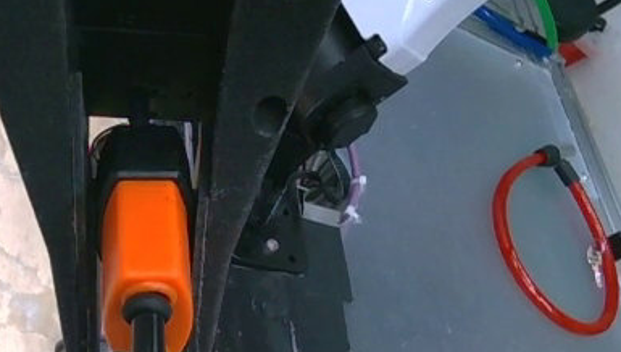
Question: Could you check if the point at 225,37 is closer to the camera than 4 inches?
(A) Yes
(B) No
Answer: B

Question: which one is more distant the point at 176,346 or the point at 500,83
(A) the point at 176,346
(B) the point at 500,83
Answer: B

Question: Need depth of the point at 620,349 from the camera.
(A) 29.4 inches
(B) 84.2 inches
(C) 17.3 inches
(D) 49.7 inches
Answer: A

